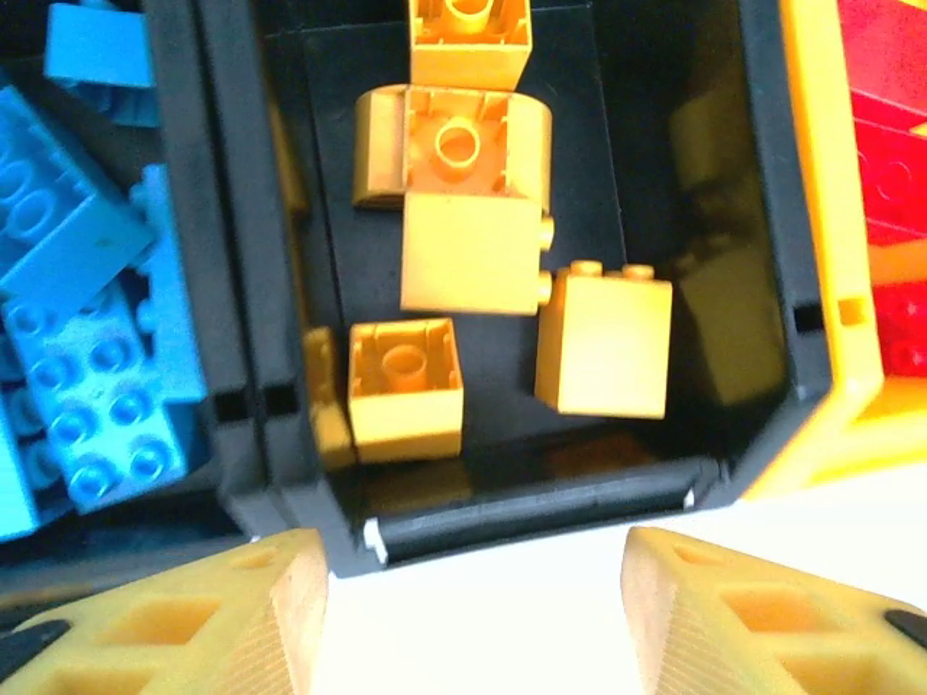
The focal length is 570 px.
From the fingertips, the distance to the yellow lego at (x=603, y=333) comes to 0.086 m.
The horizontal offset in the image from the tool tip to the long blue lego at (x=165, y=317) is 0.082 m to the left.
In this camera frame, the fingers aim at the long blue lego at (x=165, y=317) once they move up.
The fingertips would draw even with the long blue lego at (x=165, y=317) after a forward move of 0.069 m.
